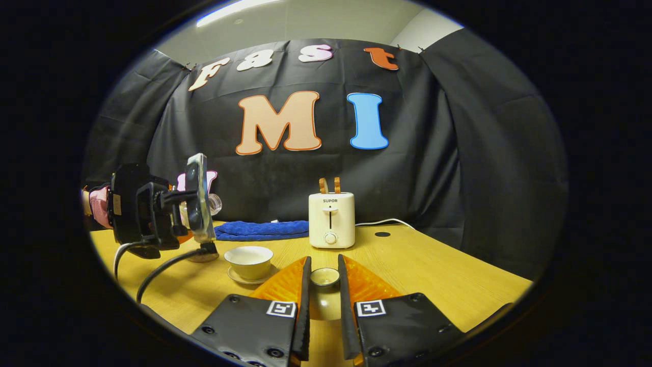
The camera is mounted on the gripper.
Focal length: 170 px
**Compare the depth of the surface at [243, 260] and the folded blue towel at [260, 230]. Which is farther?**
folded blue towel at [260, 230]

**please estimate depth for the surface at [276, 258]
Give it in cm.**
35.8

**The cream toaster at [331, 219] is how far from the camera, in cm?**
42.0

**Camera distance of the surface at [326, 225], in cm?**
42.3

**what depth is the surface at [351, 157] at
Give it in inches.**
26.6

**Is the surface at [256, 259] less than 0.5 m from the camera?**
yes

